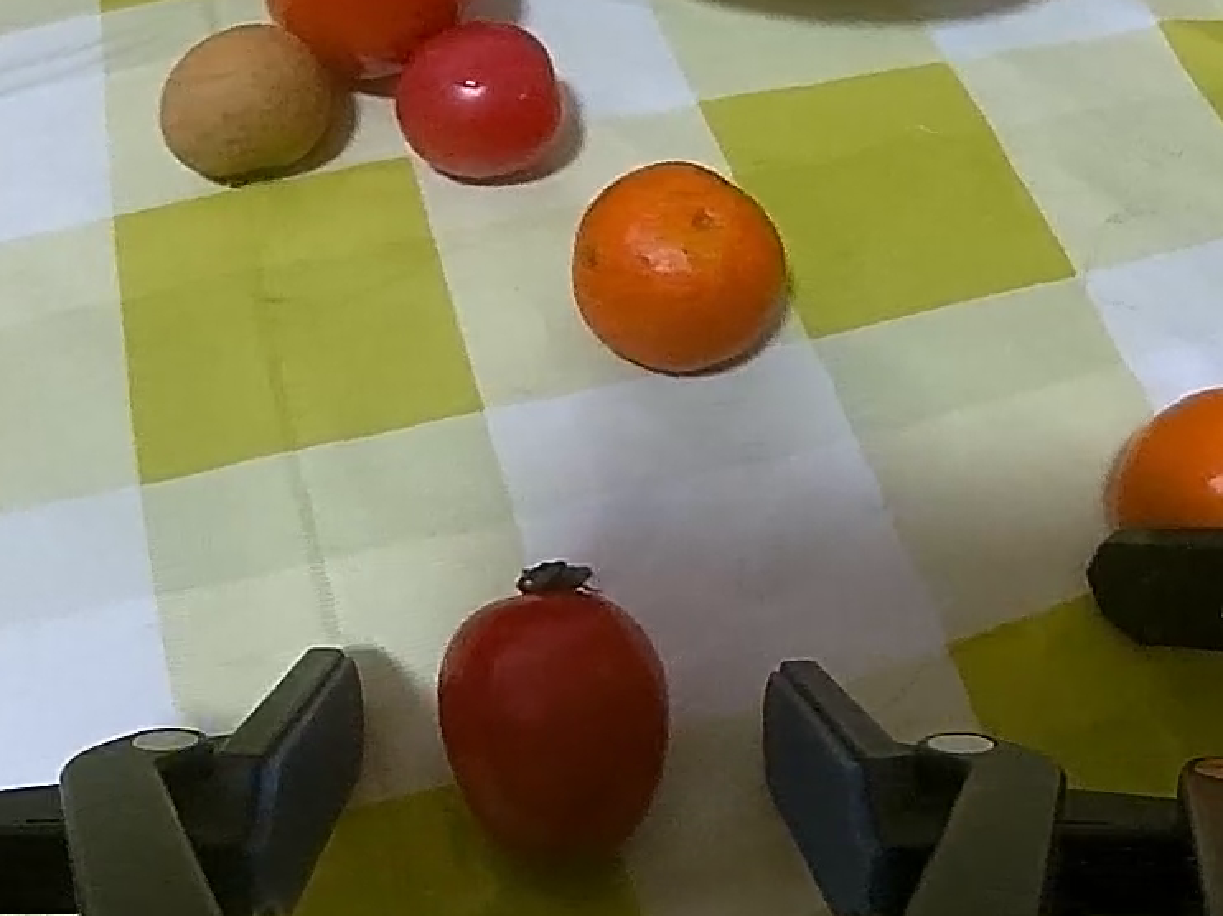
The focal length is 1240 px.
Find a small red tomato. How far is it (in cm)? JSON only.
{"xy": [554, 725], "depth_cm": 14.0}
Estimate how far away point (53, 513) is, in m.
0.181
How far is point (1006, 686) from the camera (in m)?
0.175
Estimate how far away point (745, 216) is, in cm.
18.8
